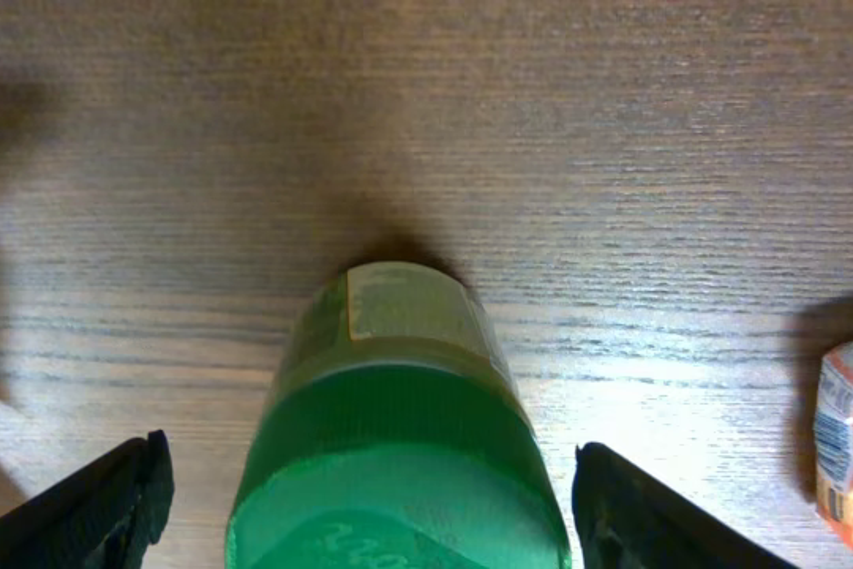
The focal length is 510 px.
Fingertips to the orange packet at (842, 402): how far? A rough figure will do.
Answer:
Roughly 6 inches.
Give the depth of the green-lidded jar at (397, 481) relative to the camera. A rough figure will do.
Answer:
Estimated at 3 inches.
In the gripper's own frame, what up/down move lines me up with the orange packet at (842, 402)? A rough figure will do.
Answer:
It's 1 inch down.
